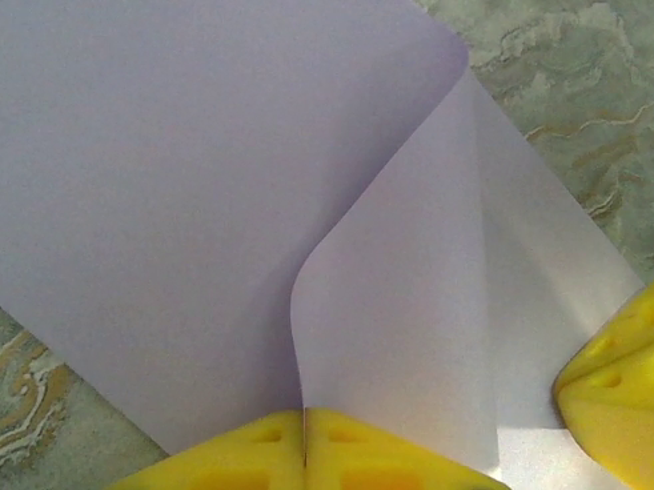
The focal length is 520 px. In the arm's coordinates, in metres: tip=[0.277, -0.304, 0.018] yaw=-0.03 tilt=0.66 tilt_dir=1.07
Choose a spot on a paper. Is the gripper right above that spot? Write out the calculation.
Paper: pixel (128, 123)
Going straight down, the gripper lands at: (297, 436)
Gap right in the image: about -0.031 m
Gap up in the image: about 0.055 m
Image right, in the arm's axes = (cos(yaw), sin(yaw)) = (cos(-0.03), sin(-0.03)) = (1.000, -0.030)
Image up, in the arm's axes = (-sin(yaw), cos(yaw)) = (0.030, 1.000)
Move = gap right * image right + gap up * image up = -0.031 * (1.000, -0.030) + 0.055 * (0.030, 1.000) = (-0.029, 0.056) m
Goal = tip + move = (0.277, -0.304) + (-0.029, 0.056) = (0.248, -0.248) m
Length of the move = sqrt((-0.029)^2 + 0.056^2) = 0.063 m
Lined up (within 0.02 m)? 0.063 >= 0.02, so no
